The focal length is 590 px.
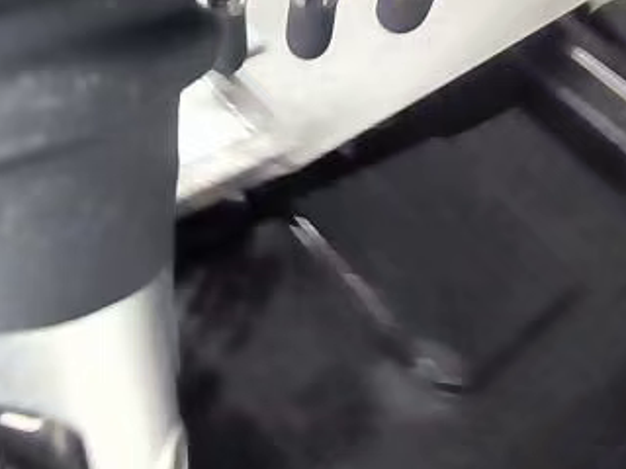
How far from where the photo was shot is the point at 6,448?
0.202ft

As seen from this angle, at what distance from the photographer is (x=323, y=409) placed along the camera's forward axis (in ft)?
0.462

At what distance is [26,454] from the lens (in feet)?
0.202

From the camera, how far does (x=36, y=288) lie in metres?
0.049

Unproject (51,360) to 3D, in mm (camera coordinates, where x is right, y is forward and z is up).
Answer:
(-25, 54, -12)

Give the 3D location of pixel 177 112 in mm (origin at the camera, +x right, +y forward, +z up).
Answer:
(-12, 52, 11)

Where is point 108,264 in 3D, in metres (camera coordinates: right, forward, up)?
(-0.018, 0.051, -0.003)

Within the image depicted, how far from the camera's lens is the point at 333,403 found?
14.2 centimetres

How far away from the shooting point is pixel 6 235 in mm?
45

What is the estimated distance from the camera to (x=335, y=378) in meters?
0.144

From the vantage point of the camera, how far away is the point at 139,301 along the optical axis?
5.9cm

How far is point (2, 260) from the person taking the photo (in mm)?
47
